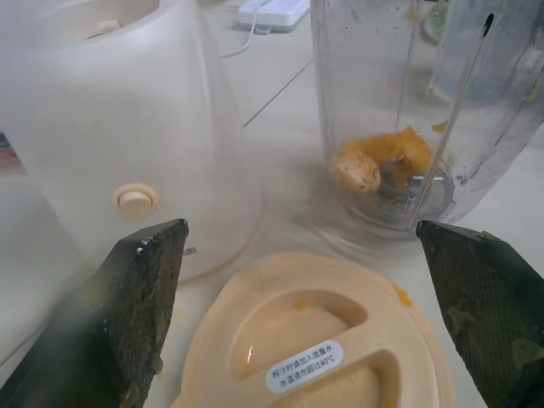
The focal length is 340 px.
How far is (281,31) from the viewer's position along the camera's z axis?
46.8 cm

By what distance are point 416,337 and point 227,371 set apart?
3.74 inches

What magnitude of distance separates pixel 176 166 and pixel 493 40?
13.5cm

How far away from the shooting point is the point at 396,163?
7.18 inches

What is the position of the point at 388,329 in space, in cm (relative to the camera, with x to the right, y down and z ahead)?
(5.9, 6.3, 16.6)

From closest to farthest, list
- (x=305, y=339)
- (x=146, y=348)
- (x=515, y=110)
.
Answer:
(x=146, y=348), (x=515, y=110), (x=305, y=339)

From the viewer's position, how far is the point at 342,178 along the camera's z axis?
0.215 meters

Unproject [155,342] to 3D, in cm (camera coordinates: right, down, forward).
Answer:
(-2.5, 3.1, 7.3)

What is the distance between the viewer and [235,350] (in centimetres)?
16.7

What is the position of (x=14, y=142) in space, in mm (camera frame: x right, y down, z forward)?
(-118, -29, 153)

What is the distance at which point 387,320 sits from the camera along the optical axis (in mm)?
169

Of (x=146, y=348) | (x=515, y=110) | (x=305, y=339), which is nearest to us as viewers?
(x=146, y=348)

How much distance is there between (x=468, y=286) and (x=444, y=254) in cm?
1.2

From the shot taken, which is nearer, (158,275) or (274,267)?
(158,275)

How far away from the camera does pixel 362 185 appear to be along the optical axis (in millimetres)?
209

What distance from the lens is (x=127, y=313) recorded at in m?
0.062

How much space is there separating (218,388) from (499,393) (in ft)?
0.408

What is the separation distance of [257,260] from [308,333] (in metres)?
0.054

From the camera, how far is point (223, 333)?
0.572ft

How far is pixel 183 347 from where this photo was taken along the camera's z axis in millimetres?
187

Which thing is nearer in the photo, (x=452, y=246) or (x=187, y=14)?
(x=452, y=246)

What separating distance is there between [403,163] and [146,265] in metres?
0.150

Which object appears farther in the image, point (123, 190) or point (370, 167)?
point (370, 167)
